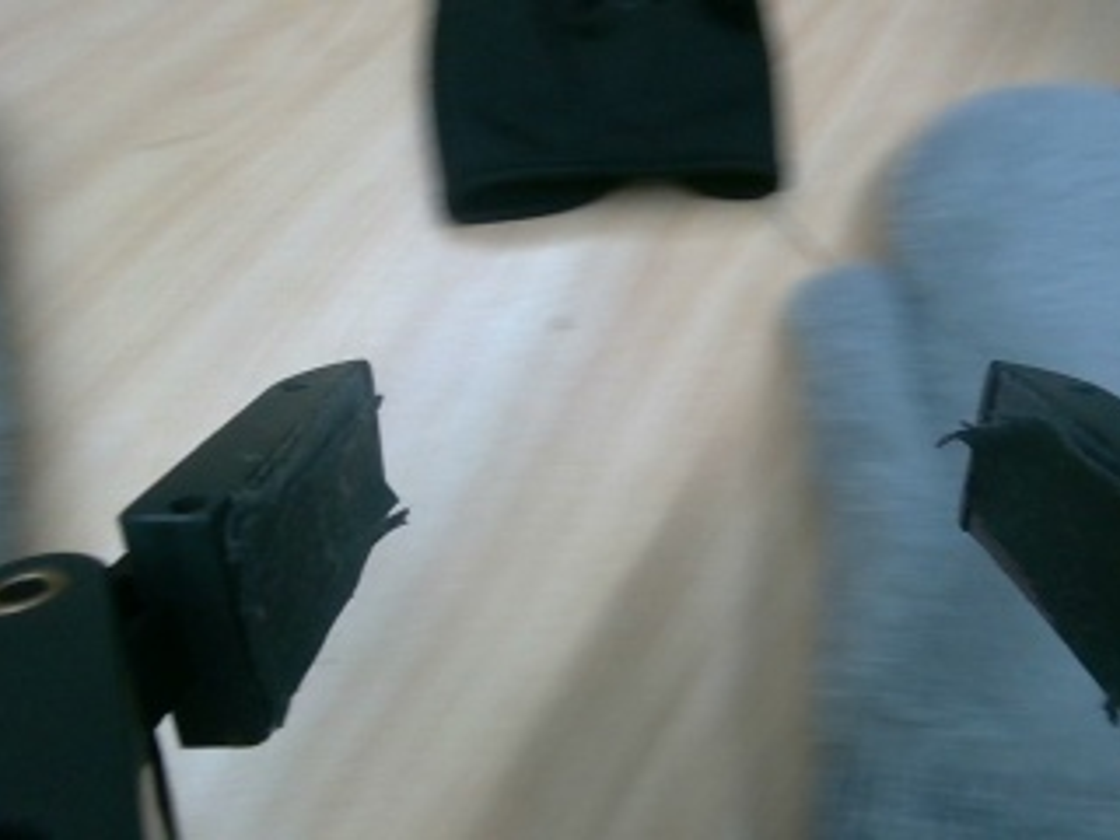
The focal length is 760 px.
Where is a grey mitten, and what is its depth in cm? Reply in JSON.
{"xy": [1037, 299], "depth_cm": 17.2}
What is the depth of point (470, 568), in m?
0.162
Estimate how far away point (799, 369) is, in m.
0.185
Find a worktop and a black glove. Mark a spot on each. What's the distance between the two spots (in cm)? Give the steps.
Worktop: pixel (582, 435), depth ≈ 17.5 cm
Black glove: pixel (603, 96), depth ≈ 19.7 cm
Offset in the image plane ≈ 8.8 cm
Depth offset = 19.7 - 17.5 = 2.2 cm
Straight-line distance = sqrt(offset in the image plane^2 + depth offset^2) = sqrt(8.8^2 + 2.2^2) = 9.1 cm
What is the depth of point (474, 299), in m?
0.188
